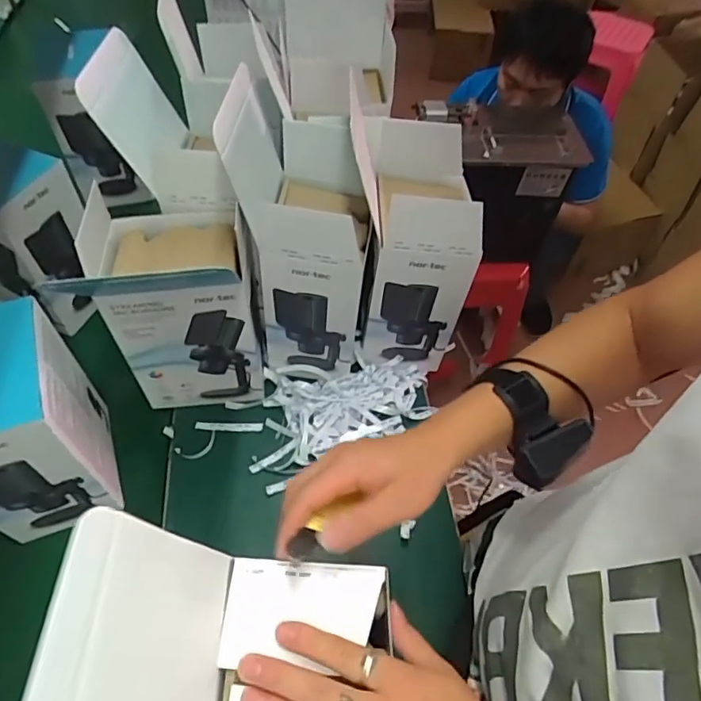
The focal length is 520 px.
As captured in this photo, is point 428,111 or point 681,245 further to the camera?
point 681,245

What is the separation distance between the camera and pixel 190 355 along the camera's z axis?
61.2 centimetres

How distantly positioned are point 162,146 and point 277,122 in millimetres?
179

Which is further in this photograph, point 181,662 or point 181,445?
point 181,445

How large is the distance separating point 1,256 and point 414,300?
1.709 feet

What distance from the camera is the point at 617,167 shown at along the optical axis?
171.2cm

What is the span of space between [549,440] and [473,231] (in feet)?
0.780

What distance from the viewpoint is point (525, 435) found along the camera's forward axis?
0.409 metres

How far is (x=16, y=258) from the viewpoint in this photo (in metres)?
0.650

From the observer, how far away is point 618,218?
1731mm

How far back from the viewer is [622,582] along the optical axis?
1.053 feet

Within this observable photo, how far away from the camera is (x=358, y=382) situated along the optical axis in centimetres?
72.5

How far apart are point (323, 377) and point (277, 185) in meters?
0.262

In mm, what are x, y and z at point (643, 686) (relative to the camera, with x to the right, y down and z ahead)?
(166, 190, 295)

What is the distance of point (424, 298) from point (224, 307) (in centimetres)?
24.0

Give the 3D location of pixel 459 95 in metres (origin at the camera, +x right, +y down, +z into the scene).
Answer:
(0.300, -0.701, 1.429)

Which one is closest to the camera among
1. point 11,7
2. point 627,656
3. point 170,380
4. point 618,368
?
point 627,656

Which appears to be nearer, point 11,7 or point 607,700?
point 607,700

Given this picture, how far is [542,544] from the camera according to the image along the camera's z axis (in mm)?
409

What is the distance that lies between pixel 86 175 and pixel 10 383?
0.506 m

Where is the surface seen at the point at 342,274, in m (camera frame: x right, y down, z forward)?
(-0.009, -0.082, 0.565)

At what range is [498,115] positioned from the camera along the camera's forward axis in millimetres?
1121

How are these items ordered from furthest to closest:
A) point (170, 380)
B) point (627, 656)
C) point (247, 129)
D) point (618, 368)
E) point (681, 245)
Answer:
point (681, 245)
point (170, 380)
point (247, 129)
point (618, 368)
point (627, 656)
